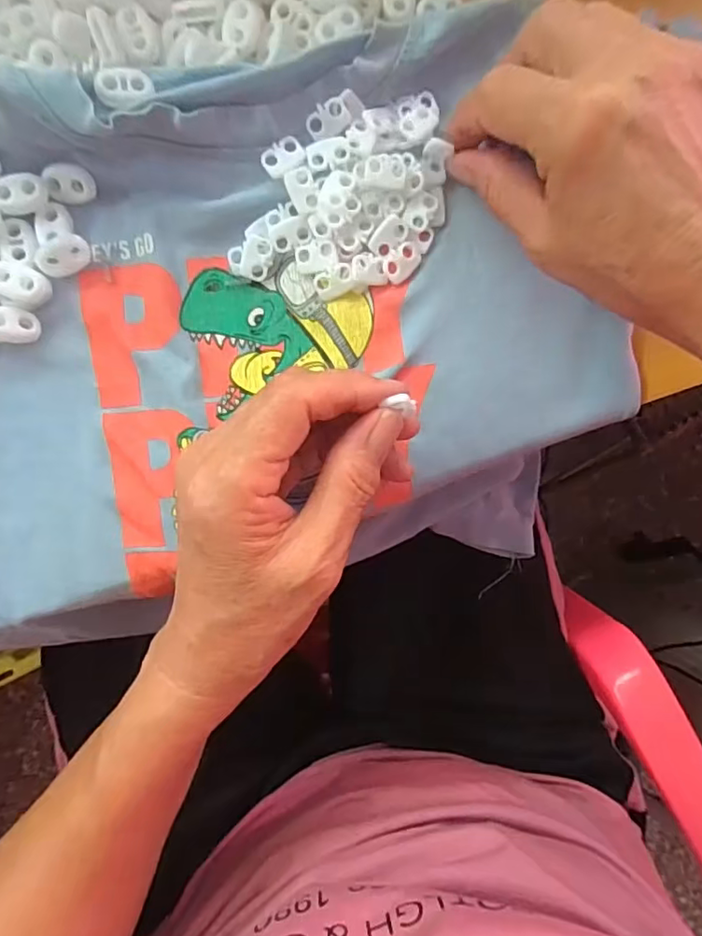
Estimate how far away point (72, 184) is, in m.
0.240
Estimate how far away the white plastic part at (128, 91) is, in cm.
22.6
